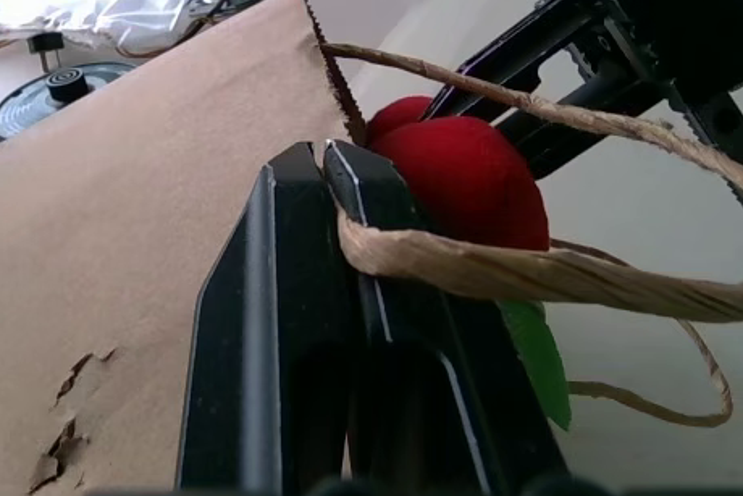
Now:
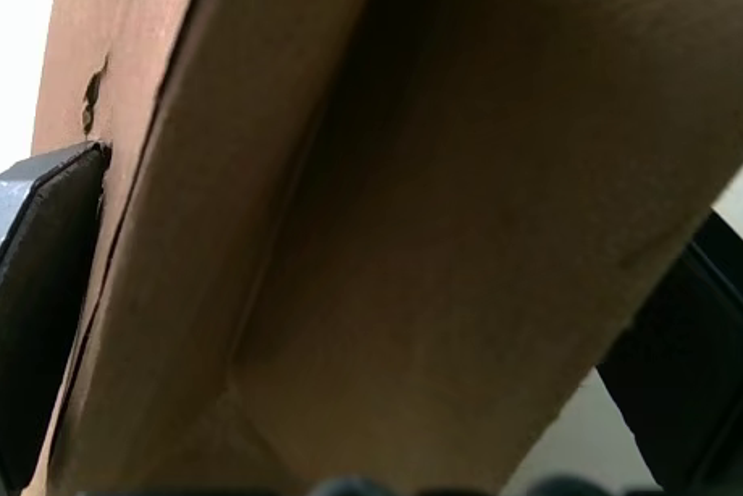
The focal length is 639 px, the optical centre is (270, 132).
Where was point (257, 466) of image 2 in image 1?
out of view
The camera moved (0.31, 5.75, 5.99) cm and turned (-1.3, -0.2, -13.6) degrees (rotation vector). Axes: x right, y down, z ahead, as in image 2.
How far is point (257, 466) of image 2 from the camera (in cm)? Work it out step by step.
Same point in image 1: out of view, so can't triangulate
Depth ≈ 9.0 cm
